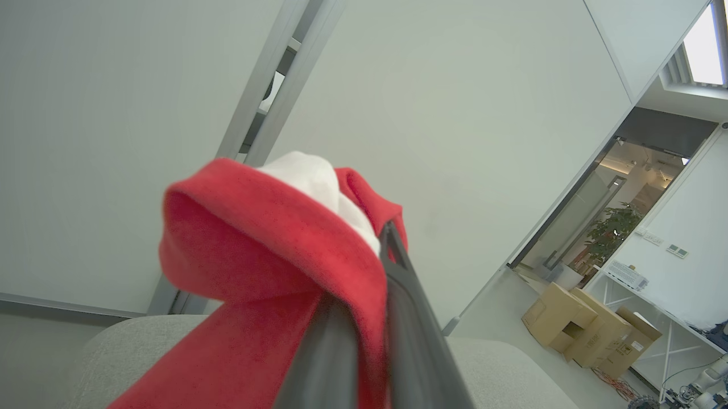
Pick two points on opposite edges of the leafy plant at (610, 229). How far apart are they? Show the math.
Actual size ≈ 81.0 cm
Endpoints: (590, 254), (630, 206)
Size in pixels = sqrt((630 - 590)^2 + (254 - 206)^2) = 62 px
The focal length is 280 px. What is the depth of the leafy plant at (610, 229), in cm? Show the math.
Distance = focal length * actual size / size in pixels = 280 * 81.0 / 62 = 365.8 cm
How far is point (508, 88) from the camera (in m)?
0.725
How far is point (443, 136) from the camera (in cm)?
71.6
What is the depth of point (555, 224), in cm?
392.1
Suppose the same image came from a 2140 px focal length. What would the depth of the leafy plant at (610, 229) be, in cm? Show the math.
Distance = focal length * actual size / size in pixels = 2140 * 81.0 / 62 = 2795.8 cm
